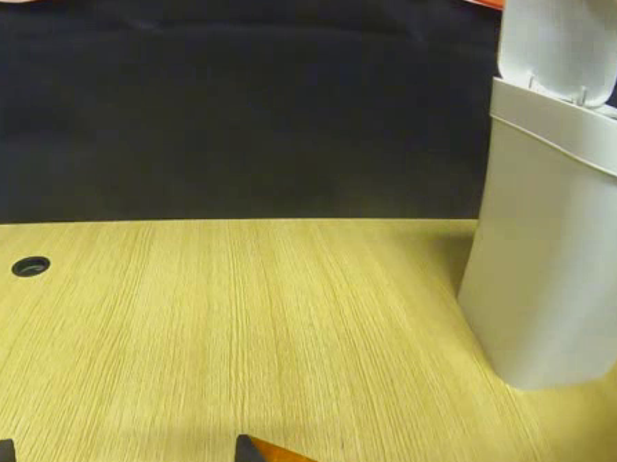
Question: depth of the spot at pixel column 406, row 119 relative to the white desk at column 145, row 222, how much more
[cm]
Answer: Not in view.

